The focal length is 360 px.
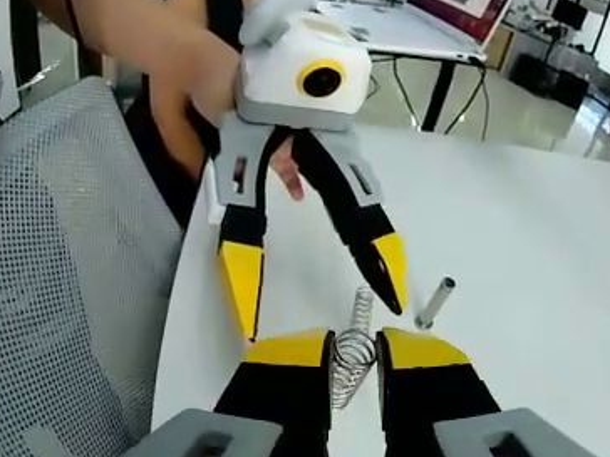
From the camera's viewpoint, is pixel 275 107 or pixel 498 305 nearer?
pixel 275 107

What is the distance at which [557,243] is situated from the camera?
16.94 inches

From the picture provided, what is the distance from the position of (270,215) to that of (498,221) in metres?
0.315

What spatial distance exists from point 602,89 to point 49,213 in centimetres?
575.1

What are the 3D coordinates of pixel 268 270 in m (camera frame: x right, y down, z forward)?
(-0.034, 0.039, 0.330)

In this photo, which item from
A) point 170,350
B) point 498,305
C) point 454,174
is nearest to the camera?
point 170,350

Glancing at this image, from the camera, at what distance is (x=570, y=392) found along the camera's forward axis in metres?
0.242

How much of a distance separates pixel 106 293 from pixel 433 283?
30.0 cm

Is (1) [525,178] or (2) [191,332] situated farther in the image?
(1) [525,178]

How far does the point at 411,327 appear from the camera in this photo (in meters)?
0.298

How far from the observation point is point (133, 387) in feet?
0.764

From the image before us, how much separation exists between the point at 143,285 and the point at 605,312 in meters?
0.527

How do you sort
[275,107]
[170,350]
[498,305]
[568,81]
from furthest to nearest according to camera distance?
[568,81] > [498,305] > [170,350] > [275,107]

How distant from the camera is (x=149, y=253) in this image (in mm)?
301

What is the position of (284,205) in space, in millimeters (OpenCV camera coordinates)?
(-24, -27, 409)

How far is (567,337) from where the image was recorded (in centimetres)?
29.7

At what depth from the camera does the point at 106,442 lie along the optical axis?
183mm

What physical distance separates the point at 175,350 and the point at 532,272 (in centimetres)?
40.1

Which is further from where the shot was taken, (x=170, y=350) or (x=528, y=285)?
(x=528, y=285)

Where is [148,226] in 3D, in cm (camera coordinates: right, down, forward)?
(-14.3, 0.1, 30.2)

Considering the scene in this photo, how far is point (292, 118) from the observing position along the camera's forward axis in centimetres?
20.3

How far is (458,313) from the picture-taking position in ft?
1.036

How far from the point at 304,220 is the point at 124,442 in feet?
0.949
